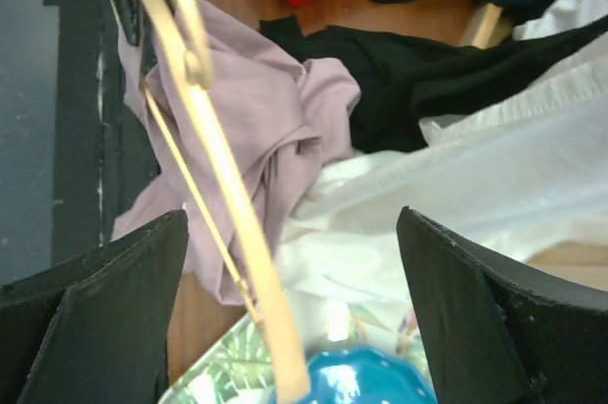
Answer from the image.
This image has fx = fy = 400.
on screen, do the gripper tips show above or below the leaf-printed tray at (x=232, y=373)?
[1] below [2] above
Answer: [2]
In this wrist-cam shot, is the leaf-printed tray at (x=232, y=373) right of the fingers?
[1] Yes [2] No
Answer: [2]
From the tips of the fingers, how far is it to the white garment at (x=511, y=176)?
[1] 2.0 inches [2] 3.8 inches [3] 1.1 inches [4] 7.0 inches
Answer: [2]
